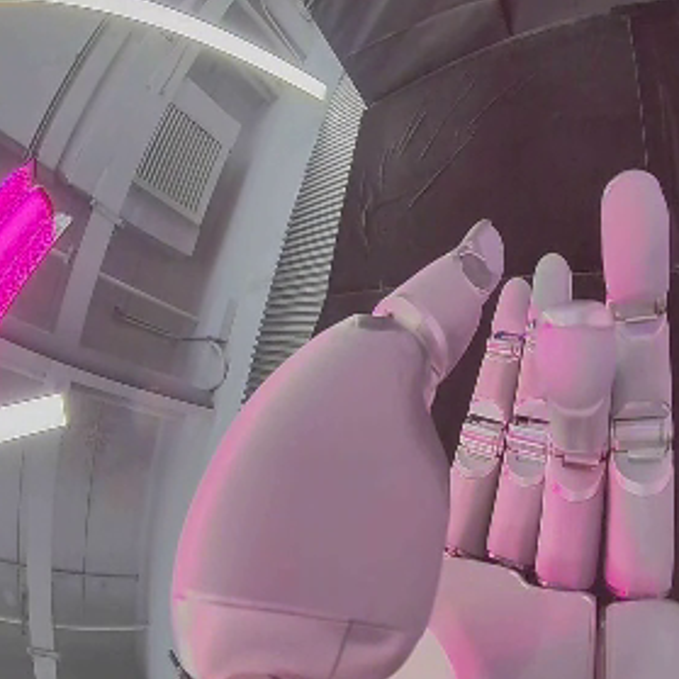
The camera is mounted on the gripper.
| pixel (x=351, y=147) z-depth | 127.7 centimeters |
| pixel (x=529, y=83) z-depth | 75.4 centimeters |
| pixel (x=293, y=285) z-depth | 129.5 centimeters |
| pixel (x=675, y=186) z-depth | 44.2 centimeters |
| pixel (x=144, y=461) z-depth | 162.9 centimeters |
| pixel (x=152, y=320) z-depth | 169.5 centimeters |
